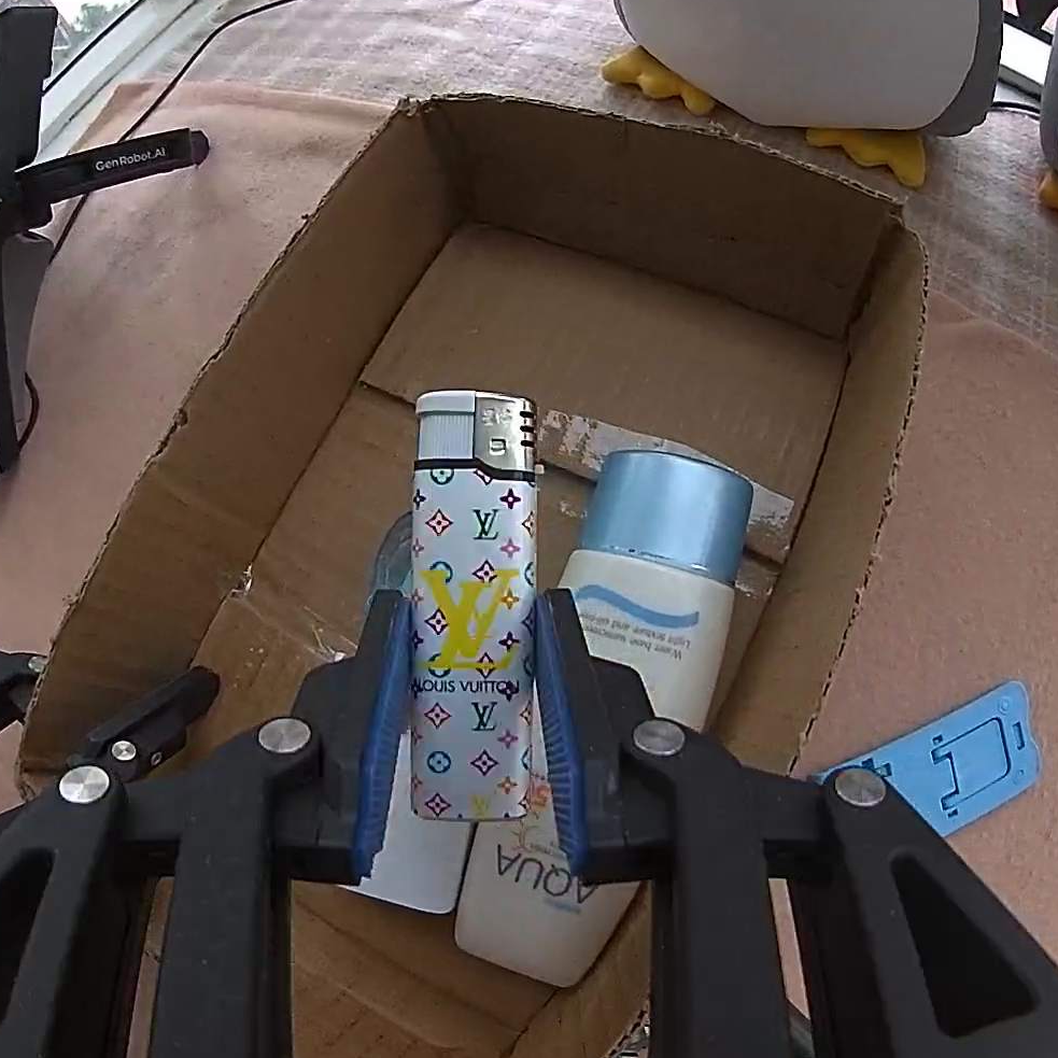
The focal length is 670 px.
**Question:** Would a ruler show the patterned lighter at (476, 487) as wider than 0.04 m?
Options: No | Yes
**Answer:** No

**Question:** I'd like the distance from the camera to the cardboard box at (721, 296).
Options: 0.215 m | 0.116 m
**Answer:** 0.215 m

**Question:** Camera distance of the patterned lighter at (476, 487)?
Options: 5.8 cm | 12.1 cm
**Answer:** 12.1 cm

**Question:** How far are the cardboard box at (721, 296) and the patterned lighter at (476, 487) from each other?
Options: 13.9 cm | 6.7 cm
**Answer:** 13.9 cm

